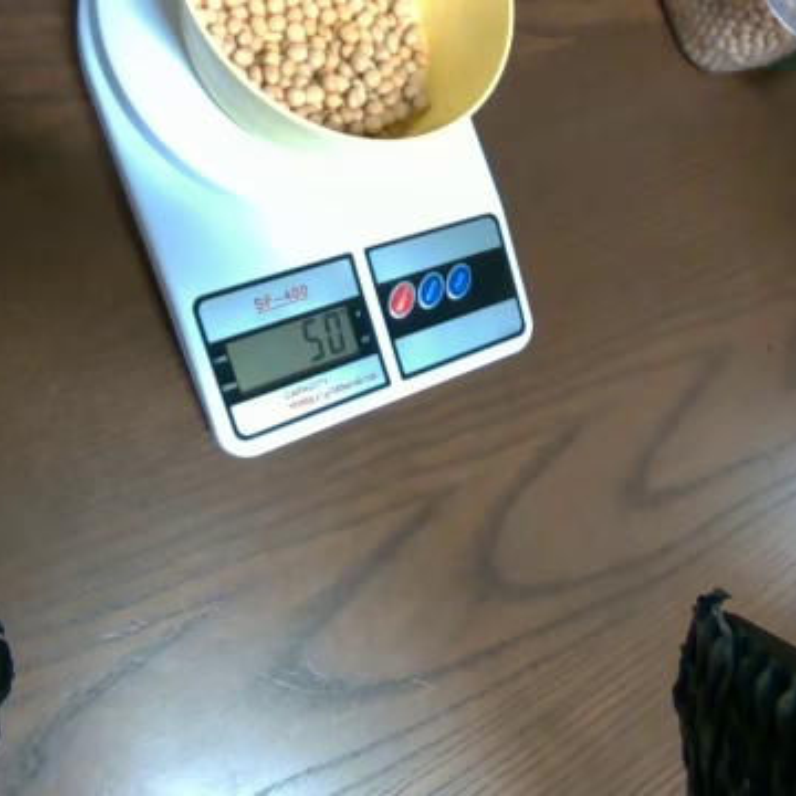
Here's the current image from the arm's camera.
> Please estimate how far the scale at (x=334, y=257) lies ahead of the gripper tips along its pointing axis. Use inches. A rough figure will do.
About 8 inches.
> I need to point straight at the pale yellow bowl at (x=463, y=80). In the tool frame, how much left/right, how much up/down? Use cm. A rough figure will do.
It's 4 centimetres to the right and 6 centimetres up.
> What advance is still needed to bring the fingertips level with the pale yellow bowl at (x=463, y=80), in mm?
Looks like 211 millimetres.
